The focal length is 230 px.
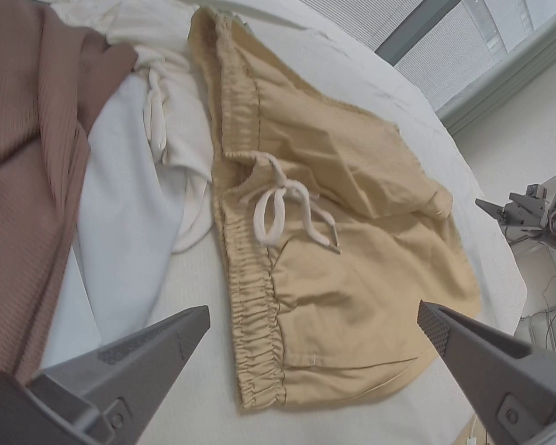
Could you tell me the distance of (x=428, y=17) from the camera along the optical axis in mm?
784

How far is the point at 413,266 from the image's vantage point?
0.851ft

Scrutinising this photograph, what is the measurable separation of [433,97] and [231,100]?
190.8 cm

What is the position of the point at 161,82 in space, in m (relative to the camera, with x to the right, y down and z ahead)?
(-0.094, -0.105, 0.148)

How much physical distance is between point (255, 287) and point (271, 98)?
13.9cm

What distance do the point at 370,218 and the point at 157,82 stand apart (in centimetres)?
25.0

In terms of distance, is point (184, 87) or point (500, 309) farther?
point (500, 309)

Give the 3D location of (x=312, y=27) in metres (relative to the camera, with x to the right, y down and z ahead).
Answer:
(0.084, -0.573, 0.518)

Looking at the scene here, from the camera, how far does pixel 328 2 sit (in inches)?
32.83

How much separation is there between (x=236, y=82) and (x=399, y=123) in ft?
1.739

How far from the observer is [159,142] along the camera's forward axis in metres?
0.140

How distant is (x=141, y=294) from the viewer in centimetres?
11.9

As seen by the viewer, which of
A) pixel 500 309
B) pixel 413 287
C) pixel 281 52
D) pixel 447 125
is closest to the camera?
pixel 413 287

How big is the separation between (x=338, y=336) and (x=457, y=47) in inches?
71.82

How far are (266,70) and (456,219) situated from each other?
1.676 ft

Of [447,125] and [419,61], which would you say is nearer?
[419,61]

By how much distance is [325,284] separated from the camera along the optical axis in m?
0.175

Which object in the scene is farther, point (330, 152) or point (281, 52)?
point (281, 52)

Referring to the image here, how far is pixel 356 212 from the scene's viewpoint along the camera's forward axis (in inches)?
9.36

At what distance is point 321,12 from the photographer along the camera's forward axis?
88.6cm

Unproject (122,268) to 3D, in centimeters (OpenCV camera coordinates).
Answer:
(-8.6, 2.7, 11.4)

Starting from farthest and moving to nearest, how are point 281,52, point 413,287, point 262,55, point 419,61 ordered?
point 419,61
point 281,52
point 413,287
point 262,55

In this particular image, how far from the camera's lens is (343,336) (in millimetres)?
170
